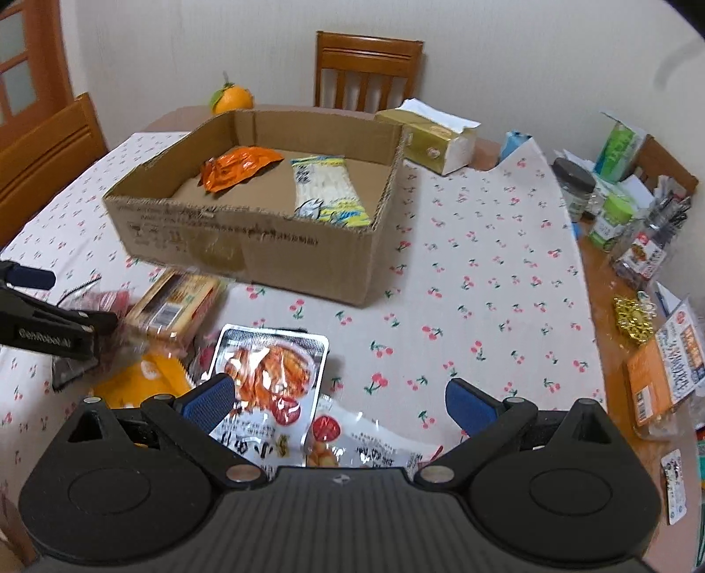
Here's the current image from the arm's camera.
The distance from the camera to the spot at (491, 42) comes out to 80 cm.
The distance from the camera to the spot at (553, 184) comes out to 35 cm.
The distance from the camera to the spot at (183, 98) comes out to 123 cm.
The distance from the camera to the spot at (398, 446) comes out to 18 cm.
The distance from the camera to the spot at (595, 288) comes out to 31 cm.
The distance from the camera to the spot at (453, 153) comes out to 41 cm.
